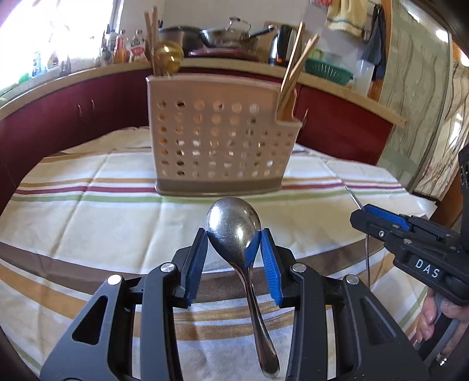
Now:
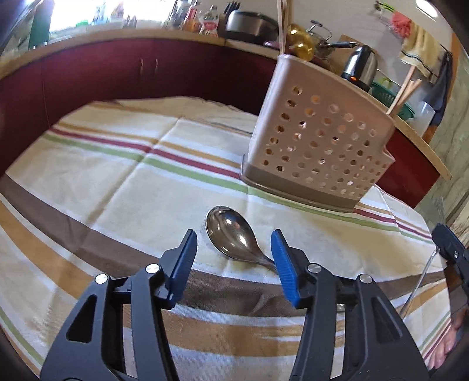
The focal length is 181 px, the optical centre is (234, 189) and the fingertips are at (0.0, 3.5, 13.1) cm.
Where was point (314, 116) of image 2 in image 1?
[185, 118]
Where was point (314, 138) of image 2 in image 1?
[194, 137]
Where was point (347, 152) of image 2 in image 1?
[234, 137]
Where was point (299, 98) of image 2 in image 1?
[166, 109]
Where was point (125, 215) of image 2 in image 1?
[73, 243]
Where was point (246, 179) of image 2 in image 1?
[159, 191]
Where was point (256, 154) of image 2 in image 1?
[157, 168]
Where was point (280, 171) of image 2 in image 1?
[183, 175]
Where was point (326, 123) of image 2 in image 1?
[198, 120]
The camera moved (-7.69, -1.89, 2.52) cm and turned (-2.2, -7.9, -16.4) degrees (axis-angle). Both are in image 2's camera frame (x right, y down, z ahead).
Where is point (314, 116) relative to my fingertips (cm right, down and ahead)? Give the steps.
Match in image 1: (185, 118)
Lens distortion: too large to triangulate
Depth ≈ 14.5 cm
Right of the camera ≈ 7.3 cm
Down from the camera ≈ -6.7 cm
From the fingertips = (right, down, depth) - fingertips = (7.3, -6.7, 14.5) - (0.0, 3.5, 13.1) = (7.3, -10.2, 1.4) cm
Between the fingers? no
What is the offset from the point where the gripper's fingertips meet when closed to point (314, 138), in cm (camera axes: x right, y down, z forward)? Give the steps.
Match in image 1: (194, 137)
Lens distortion: too large to triangulate
Depth ≈ 16.1 cm
Right of the camera ≈ 7.9 cm
Down from the camera ≈ -5.0 cm
From the fingertips = (right, down, depth) - fingertips = (7.9, -5.0, 16.1) - (0.0, 3.5, 13.1) = (7.9, -8.5, 3.0) cm
Between the fingers? no
